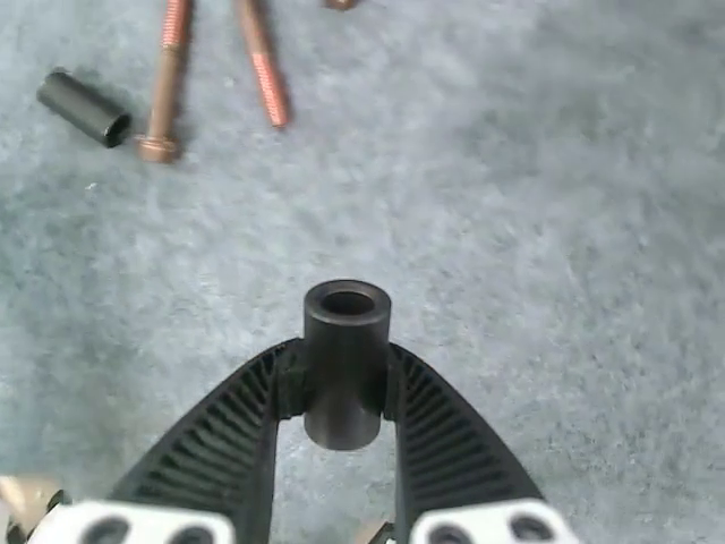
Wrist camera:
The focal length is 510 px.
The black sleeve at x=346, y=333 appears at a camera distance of 10.6 centimetres.
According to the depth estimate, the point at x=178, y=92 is 22.4 centimetres from the camera.
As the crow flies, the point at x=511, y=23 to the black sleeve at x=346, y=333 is 17.1 centimetres.
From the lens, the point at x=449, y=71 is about 21.9 centimetres away.
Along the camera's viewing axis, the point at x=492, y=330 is 24.0 centimetres out.
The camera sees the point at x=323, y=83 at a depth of 22.3 centimetres.
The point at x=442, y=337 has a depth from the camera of 24.2 centimetres.
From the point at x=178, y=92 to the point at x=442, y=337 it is 16.2 centimetres.
